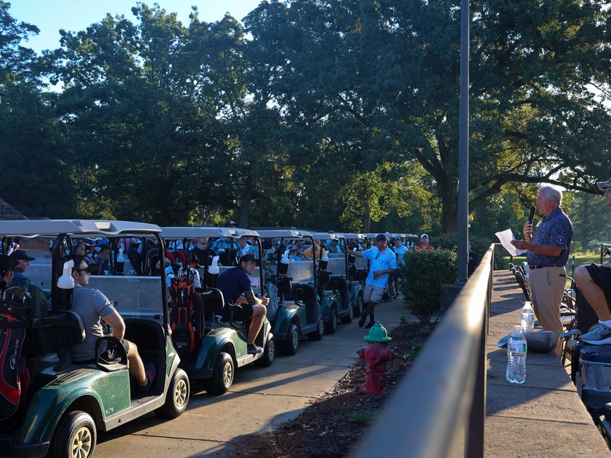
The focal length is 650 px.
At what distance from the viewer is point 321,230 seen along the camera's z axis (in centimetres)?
4865

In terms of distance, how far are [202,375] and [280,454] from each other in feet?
7.44

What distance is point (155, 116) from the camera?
4177 cm

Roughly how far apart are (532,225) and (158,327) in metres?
3.85

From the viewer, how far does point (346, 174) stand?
95.2 feet

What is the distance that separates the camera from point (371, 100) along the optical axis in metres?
26.0

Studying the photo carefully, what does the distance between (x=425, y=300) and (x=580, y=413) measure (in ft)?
28.2

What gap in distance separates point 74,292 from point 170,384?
1.64 metres

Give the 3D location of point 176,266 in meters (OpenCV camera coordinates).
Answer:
(-1.99, 0.58, 9.97)

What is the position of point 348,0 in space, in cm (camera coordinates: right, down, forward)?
(190, -999, 2827)

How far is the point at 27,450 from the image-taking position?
4.70 meters

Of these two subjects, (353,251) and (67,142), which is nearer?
(353,251)

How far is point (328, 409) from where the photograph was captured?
7029 millimetres

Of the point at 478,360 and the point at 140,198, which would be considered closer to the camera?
the point at 478,360

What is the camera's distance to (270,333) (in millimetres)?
9702

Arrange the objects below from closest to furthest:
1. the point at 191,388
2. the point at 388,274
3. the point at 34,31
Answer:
the point at 191,388 → the point at 388,274 → the point at 34,31

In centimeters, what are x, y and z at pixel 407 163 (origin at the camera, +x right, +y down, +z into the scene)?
(485, -314, 3085)

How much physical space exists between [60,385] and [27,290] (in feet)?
2.64

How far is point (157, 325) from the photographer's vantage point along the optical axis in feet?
22.0

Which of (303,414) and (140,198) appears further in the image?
(140,198)

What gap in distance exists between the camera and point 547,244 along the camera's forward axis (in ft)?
19.5

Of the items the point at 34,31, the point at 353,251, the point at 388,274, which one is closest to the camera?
the point at 388,274

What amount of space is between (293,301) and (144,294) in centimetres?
453
